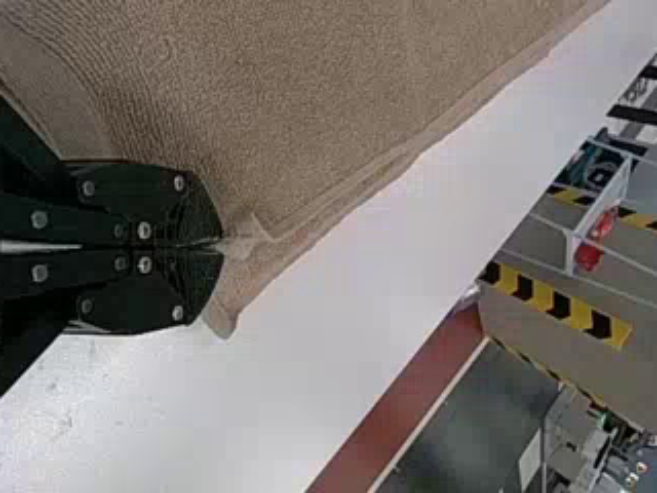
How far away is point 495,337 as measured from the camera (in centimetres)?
274.9

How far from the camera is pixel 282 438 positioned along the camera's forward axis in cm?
36.9

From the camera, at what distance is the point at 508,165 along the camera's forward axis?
44.5 centimetres

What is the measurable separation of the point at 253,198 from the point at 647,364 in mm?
2143

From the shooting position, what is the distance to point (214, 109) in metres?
0.22

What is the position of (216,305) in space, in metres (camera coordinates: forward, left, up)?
(0.258, 0.062, -0.033)

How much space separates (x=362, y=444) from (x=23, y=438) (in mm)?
2333

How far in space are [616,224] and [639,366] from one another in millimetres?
724

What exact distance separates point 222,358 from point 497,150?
313 mm

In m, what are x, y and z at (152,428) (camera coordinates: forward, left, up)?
(0.276, 0.104, -0.108)

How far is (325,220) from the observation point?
297 mm

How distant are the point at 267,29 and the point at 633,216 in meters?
2.49

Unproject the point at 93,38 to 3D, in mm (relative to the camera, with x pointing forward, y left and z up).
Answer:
(182, 91, 82)

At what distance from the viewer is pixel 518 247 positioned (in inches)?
88.72

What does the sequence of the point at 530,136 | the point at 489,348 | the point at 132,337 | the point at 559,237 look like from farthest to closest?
the point at 489,348 > the point at 559,237 > the point at 530,136 > the point at 132,337

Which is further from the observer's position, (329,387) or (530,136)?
(530,136)

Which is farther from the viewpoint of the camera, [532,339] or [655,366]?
[532,339]

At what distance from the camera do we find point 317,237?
0.30 metres

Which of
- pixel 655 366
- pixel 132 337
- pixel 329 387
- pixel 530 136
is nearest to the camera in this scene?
pixel 132 337

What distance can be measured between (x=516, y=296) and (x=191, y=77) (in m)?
2.20

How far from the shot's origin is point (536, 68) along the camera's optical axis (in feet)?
1.35

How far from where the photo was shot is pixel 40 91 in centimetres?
17.5

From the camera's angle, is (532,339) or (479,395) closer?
(532,339)
